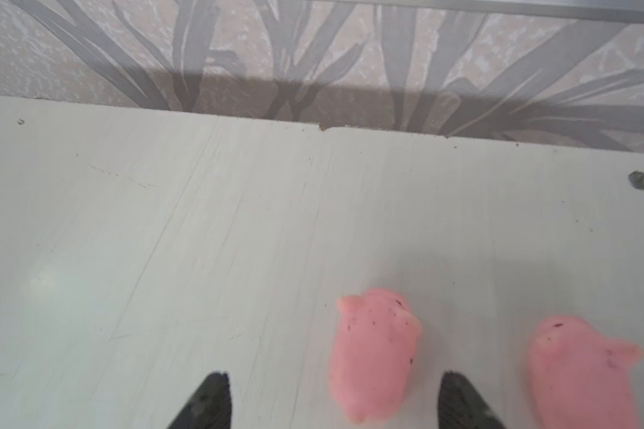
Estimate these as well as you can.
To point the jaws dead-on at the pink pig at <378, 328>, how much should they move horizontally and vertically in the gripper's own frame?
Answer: Right 1.7 centimeters; down 3.2 centimeters.
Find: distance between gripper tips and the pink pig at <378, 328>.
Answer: Approximately 5.9 centimeters.
